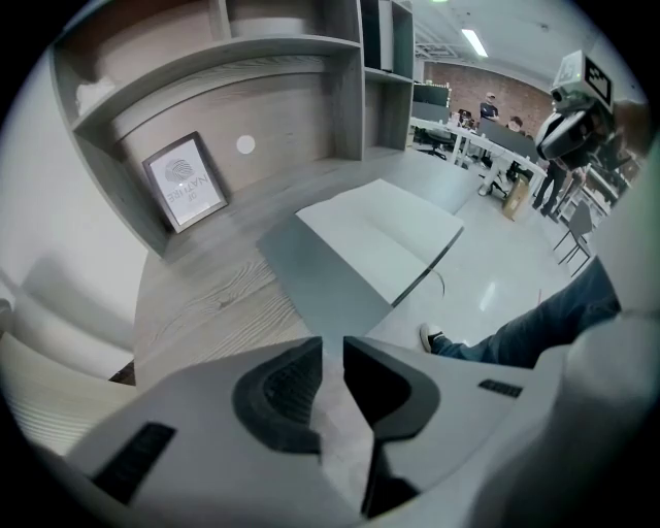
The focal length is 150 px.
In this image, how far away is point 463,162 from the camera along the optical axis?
182.0 cm

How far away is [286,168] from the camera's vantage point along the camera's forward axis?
446 millimetres

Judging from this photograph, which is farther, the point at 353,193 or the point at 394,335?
the point at 394,335

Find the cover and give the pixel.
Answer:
(330, 279)

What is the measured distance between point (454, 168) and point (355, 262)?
580mm

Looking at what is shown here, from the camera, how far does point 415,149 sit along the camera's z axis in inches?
102.04

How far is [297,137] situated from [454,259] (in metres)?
1.308

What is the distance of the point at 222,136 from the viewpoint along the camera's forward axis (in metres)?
0.278

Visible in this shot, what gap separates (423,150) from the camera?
8.317ft

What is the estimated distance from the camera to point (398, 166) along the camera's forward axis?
0.413 metres

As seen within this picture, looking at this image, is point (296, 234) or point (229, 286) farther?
point (296, 234)

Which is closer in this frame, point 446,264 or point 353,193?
point 353,193

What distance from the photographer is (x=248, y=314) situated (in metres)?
0.171

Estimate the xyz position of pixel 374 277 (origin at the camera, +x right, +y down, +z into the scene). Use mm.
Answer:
(53, 19, 185)

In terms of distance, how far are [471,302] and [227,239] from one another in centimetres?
131.8

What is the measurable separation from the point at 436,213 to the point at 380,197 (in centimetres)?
11.3

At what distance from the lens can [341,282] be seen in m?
0.187

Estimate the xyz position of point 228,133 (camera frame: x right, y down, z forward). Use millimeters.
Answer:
(-263, -329, 282)
